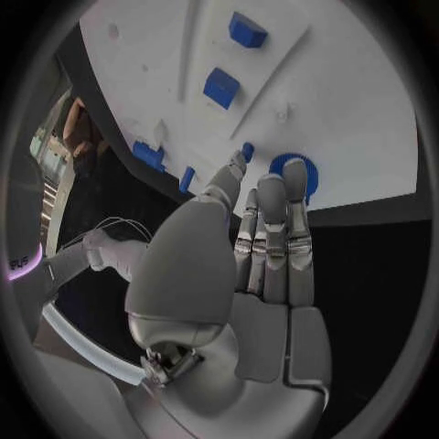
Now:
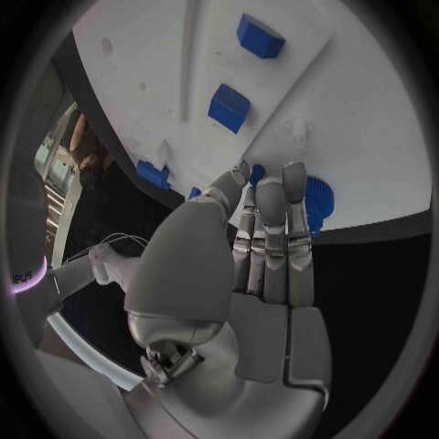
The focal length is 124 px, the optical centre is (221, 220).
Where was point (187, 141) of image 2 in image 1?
[183, 120]
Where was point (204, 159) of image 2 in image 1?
[198, 137]
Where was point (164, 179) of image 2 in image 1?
[159, 160]
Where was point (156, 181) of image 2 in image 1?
[151, 162]
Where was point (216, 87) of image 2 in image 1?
[210, 69]
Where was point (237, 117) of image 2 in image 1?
[228, 96]
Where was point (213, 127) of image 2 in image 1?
[207, 106]
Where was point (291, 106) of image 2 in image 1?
[275, 88]
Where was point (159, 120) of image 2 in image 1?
[158, 99]
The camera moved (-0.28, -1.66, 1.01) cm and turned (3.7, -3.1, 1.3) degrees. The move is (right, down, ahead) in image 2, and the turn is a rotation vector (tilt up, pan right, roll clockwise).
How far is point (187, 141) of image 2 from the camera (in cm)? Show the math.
Same point in image 1: (183, 120)
Lens distortion: too large to triangulate
Depth by eye ≈ 12.5 cm
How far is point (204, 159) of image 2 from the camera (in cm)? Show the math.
Same point in image 1: (198, 137)
Lens distortion: too large to triangulate
Depth by eye ≈ 14.1 cm
